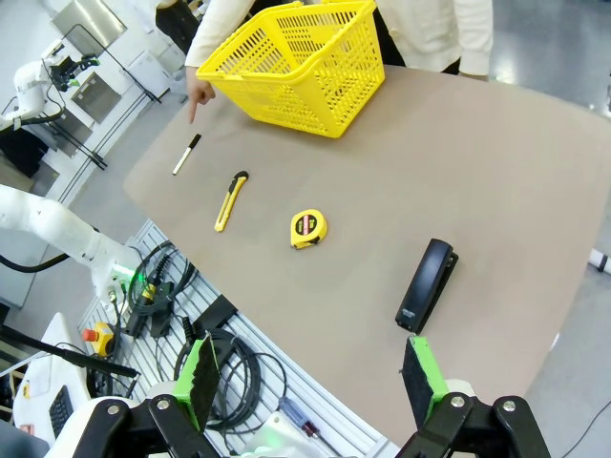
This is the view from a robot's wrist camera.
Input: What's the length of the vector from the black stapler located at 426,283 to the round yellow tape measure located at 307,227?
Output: About 22.1 centimetres.
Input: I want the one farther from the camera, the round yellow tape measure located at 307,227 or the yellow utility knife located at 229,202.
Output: The yellow utility knife.
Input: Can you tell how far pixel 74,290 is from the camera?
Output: About 273.0 centimetres.
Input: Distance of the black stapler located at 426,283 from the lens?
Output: About 39.0 centimetres.
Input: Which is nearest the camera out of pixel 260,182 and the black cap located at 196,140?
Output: Pixel 260,182.
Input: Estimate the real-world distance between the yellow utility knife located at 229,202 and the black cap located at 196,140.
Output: About 32.5 centimetres.
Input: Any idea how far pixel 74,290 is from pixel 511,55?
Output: About 399.6 centimetres.
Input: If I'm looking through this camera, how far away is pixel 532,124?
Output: About 45.9 centimetres.
